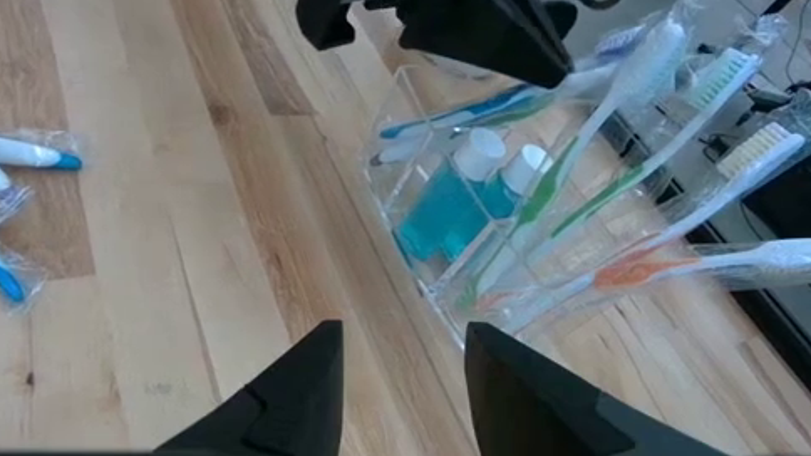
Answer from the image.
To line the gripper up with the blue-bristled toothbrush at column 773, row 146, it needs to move 17 centimetres to the right.
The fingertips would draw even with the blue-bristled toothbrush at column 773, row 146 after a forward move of 14 centimetres.
